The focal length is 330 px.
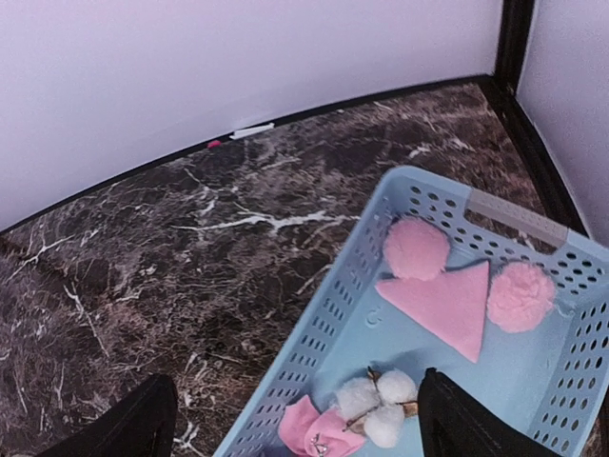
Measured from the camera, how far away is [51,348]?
0.375 metres

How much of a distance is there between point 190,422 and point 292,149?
32.7 centimetres

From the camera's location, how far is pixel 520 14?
26.4 cm

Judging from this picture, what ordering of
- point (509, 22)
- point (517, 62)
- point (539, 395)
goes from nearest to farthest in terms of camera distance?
point (539, 395) < point (509, 22) < point (517, 62)

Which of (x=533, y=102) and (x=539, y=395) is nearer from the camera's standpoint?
(x=539, y=395)

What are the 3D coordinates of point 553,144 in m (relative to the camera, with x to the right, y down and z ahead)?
(0.327, -0.108, 0.314)

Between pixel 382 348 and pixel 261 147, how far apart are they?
0.278 meters

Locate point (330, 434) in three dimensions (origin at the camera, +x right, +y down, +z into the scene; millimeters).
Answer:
(28, 162, 221)

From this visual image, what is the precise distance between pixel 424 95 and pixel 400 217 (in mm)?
200

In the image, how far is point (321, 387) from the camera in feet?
0.847

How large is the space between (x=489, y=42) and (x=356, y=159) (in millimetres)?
254

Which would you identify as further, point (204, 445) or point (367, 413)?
point (204, 445)

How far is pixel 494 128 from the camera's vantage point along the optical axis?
316 millimetres

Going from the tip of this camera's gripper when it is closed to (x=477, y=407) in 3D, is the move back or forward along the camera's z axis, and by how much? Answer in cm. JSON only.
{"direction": "back", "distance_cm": 2.6}

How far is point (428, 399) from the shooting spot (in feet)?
0.280

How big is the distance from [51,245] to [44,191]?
0.434 feet

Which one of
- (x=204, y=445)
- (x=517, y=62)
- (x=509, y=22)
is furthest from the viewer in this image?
(x=517, y=62)

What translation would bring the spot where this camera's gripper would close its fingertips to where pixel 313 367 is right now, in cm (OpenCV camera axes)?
(1.5, 6.3, 16.0)

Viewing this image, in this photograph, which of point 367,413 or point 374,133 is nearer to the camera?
point 367,413

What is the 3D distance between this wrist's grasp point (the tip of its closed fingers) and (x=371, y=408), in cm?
15.7

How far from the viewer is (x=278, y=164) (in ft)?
1.255

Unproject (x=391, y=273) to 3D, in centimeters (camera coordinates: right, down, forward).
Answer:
(8.6, 4.0, 28.2)

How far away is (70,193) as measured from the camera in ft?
1.765

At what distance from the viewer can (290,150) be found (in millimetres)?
386

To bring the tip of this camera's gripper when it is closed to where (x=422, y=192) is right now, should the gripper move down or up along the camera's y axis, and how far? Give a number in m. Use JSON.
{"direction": "up", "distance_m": 0.080}

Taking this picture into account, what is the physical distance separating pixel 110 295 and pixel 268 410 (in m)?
0.281

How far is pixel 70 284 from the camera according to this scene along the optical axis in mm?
415
